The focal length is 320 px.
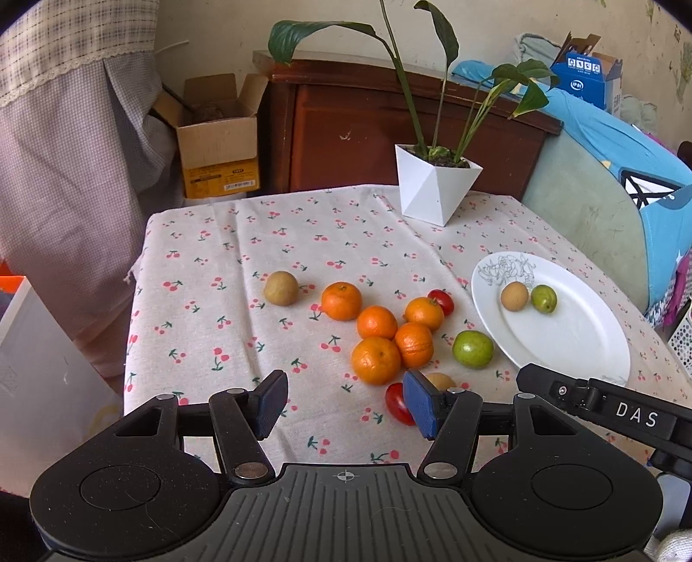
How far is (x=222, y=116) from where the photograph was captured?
0.57m

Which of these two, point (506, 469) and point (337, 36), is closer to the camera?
point (506, 469)

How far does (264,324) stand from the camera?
9.35 inches

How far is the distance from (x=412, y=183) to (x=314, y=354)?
25.2 centimetres

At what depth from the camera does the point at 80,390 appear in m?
0.28

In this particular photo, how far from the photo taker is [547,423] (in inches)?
3.00

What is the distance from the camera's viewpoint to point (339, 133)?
360mm

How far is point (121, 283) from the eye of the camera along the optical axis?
410 millimetres

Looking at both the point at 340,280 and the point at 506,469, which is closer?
the point at 506,469

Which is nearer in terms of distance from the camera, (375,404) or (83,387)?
(375,404)

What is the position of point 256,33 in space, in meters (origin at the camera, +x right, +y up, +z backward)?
(-0.201, 0.582, -0.510)

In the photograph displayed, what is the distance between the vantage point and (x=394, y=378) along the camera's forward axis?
217 millimetres

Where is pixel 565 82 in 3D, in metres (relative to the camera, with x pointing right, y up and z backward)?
(0.467, 0.463, -0.454)

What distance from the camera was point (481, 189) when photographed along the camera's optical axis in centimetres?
50.1

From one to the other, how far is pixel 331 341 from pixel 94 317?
42.6 centimetres

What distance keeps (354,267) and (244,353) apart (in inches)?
5.44

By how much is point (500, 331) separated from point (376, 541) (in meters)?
0.24

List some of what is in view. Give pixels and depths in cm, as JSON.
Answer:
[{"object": "cushioned chair", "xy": [584, 208], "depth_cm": 42.8}, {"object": "wooden cabinet", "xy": [389, 130], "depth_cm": 37.5}, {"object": "large green fruit", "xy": [472, 349], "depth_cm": 22.2}, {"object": "brown fruit", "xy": [514, 296], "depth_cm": 27.4}, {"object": "white plate", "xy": [575, 342], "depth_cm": 26.5}, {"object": "small green fruit", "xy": [544, 298], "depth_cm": 27.2}]
